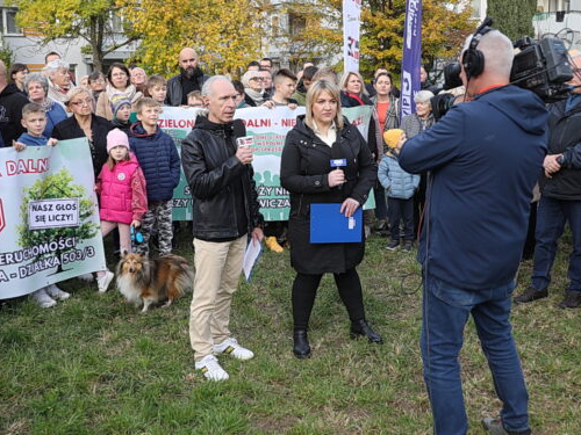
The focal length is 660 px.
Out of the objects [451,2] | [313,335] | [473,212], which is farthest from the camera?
[451,2]

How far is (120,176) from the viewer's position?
7.13 metres

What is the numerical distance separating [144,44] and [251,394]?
86.6 feet

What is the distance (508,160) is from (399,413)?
1.89m

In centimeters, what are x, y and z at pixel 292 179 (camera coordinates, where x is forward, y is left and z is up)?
(505, -1, 30)

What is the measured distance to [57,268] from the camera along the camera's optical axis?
672cm

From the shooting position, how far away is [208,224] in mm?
4685

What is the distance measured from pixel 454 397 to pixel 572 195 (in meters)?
3.22

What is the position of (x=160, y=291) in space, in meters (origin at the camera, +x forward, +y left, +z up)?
(6.38, 1.25, -0.72)

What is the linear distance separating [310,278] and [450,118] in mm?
2367

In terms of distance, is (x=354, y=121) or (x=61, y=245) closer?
(x=61, y=245)

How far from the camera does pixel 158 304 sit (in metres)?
6.52

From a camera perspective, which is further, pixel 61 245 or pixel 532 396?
pixel 61 245

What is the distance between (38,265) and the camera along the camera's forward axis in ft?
21.4

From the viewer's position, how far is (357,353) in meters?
5.17

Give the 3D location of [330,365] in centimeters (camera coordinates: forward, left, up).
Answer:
(497, -30, -113)

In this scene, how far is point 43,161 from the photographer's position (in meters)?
6.54

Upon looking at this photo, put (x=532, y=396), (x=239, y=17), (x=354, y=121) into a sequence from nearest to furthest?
(x=532, y=396) → (x=354, y=121) → (x=239, y=17)

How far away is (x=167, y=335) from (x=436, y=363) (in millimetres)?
2878

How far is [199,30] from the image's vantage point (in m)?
25.6

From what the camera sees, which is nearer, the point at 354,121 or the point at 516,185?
the point at 516,185

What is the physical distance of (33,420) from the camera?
4147mm

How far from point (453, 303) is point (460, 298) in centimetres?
4
